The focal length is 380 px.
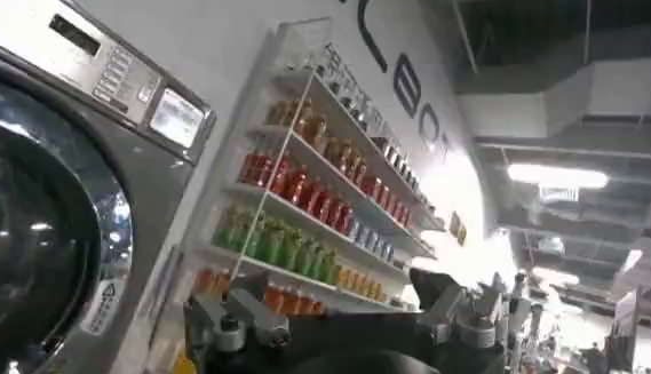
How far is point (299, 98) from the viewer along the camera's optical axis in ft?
6.828

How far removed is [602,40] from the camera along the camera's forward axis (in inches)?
165.60

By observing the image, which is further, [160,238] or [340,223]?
[340,223]

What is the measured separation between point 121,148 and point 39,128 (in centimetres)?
12.9

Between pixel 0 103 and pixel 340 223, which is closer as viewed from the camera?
pixel 0 103

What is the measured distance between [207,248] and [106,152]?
131.0 centimetres

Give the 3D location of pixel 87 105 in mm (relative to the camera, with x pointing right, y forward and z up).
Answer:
(-398, 628, 135)

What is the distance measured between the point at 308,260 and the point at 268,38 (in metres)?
1.323

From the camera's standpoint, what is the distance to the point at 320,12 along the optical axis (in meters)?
2.476

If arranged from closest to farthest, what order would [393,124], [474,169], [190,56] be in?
[190,56] < [393,124] < [474,169]

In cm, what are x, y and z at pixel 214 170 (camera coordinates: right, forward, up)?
(-58.7, 200.1, 8.4)

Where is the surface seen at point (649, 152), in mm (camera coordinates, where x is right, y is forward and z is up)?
(4246, 4927, 449)

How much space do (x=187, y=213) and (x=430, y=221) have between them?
2.740 meters

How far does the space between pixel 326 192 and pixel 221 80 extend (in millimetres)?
923

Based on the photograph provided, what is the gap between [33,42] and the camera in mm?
561

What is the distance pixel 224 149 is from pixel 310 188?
55.0 centimetres

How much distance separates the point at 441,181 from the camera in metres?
4.957

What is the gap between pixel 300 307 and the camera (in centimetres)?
235.0

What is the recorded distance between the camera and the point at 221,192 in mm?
1987

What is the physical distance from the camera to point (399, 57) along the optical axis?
3463 mm

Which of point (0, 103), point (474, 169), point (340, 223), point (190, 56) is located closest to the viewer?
point (0, 103)

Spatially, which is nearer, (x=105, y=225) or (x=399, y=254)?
(x=105, y=225)

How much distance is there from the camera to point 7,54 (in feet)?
1.771
